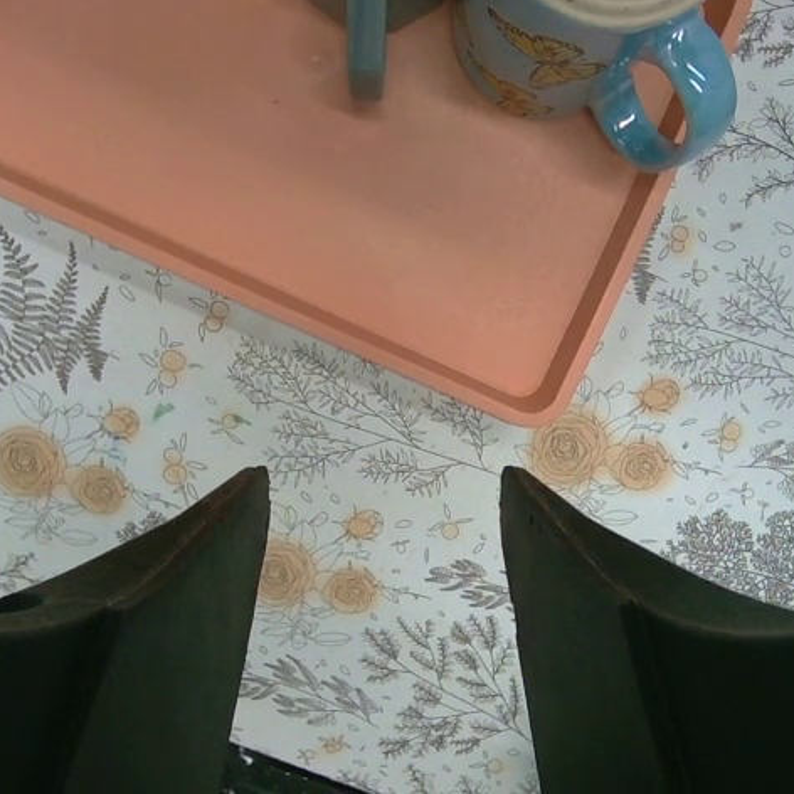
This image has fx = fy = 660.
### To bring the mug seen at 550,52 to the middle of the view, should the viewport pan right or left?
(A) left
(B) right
B

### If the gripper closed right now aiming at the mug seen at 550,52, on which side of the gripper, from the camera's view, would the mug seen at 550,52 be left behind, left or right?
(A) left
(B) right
B

